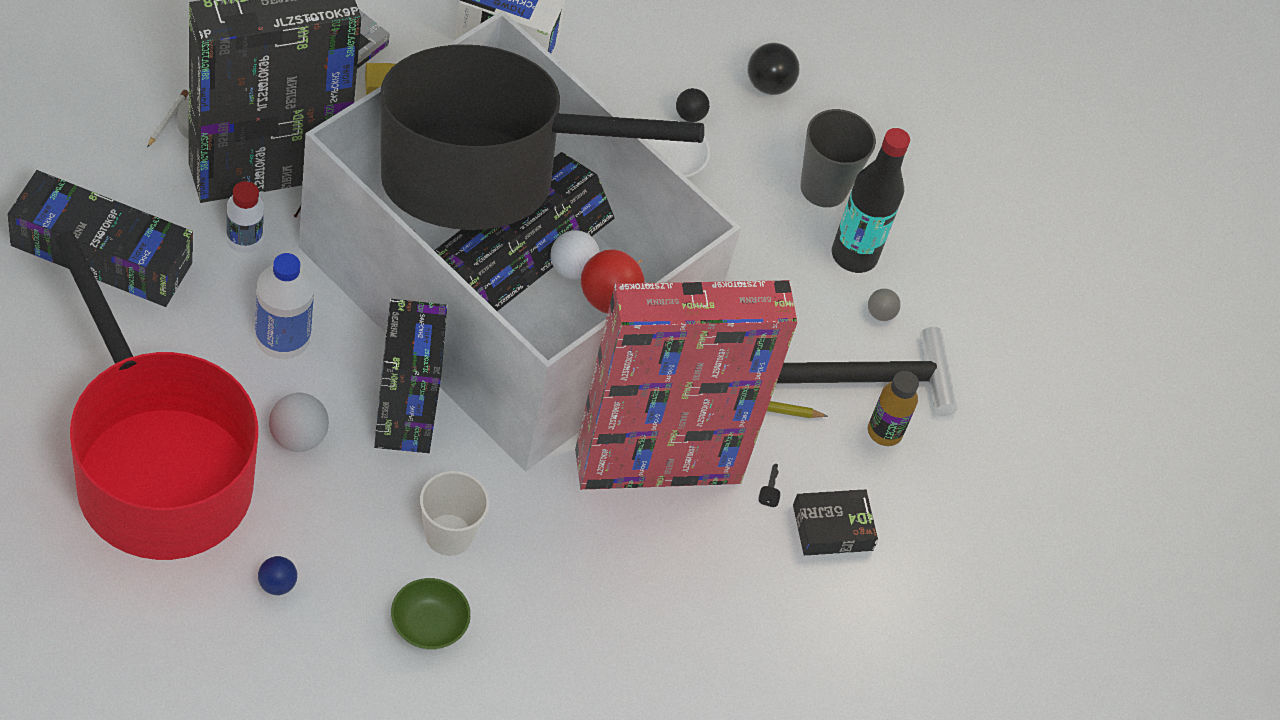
Operator: So how far away from us is the ball at [692, 105] in this picture?
Robot: The estimated depth of the ball at [692, 105] from the camera is 3.25 m.
Operator: What's the distance to point [670, 422] from the camera position?
Robot: The z-distance from the camera to point [670, 422] is 2.86 m.
Operator: Check: point [990, 719] nearer than 6 m to camera? Write 1 for yes and 0 for no.
Robot: 1
